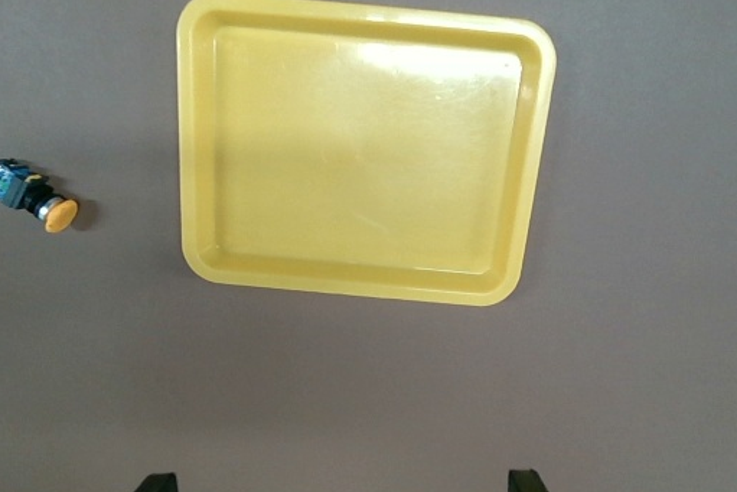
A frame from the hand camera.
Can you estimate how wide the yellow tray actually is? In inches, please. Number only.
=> 12.9
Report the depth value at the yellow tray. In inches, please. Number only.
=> 21.1
